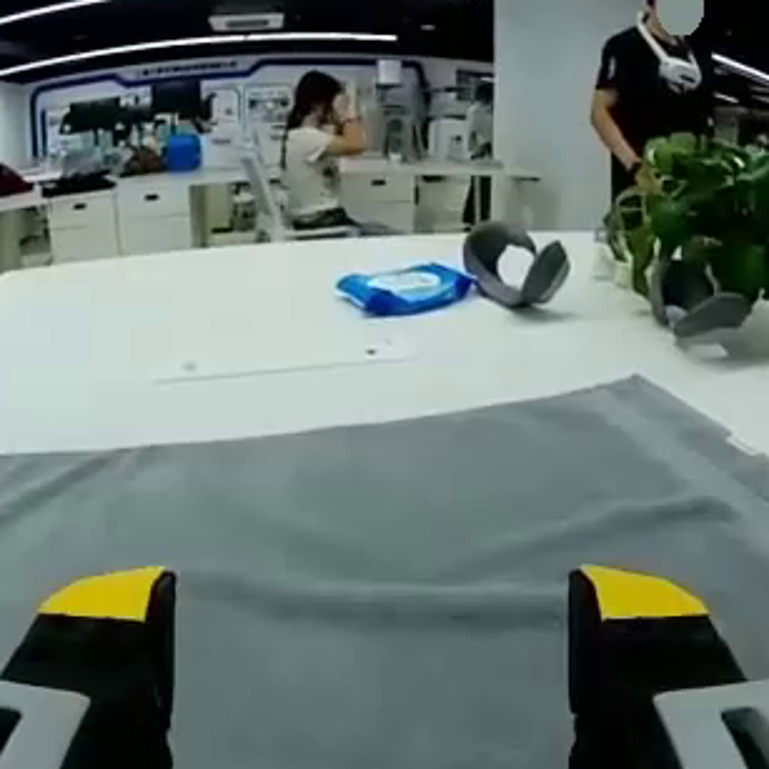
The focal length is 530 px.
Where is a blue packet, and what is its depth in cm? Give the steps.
Position in the image: (429, 286)
Endpoints: (346, 299), (472, 281)
Apparent span = √((472 − 346)² + (299 − 281)²) = 127 px
Physical span ≈ 18.8 cm
Distance from the camera = focal length × physical span / apparent span = 530 × 18.8 / 127 = 78.5 cm
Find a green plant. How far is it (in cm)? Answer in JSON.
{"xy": [742, 214], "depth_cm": 58.7}
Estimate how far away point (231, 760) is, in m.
0.173
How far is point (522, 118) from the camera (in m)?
3.625
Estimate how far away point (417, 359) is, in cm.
58.0
